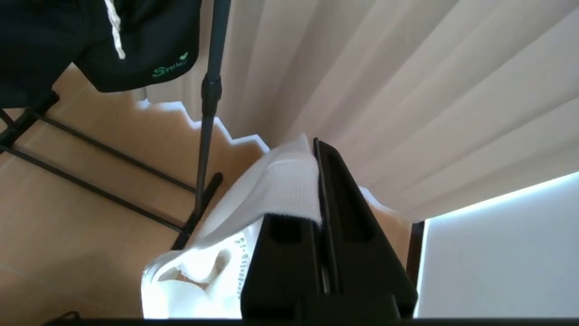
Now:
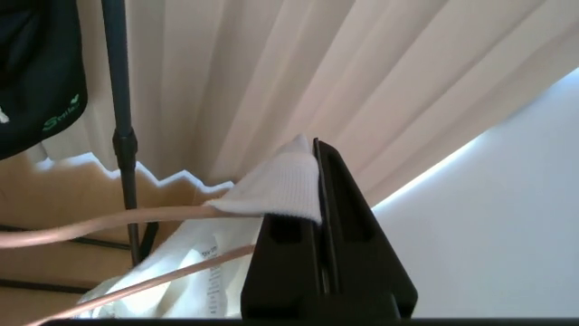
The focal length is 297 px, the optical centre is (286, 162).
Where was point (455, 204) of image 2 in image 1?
[534, 238]
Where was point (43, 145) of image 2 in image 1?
[146, 89]
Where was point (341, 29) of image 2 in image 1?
[448, 17]
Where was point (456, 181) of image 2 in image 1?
[543, 214]
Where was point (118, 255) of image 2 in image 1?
[184, 196]
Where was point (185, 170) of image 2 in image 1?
[256, 135]
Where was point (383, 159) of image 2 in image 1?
[459, 170]
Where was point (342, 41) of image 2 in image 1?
[445, 31]
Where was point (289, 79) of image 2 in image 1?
[377, 63]
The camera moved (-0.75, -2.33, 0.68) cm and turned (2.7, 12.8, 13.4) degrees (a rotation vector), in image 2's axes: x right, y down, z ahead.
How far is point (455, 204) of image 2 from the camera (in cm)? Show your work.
In image 1: (534, 238)
Lens distortion: small
With the camera's turn undone = (534, 238) rotated by (-2.7, -12.8, -13.4) degrees = (450, 196)
Shift in y = 196 - 204 = -8 px, too small to triangulate
Depth by eye ≈ 103.2 cm
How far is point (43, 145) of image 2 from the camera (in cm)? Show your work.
In image 1: (146, 89)
Lens distortion: small
With the camera's turn undone = (146, 89) rotated by (-2.7, -12.8, -13.4) degrees = (42, 141)
Shift in y = 141 - 145 = -4 px, too small to triangulate
Depth by eye ≈ 104.1 cm
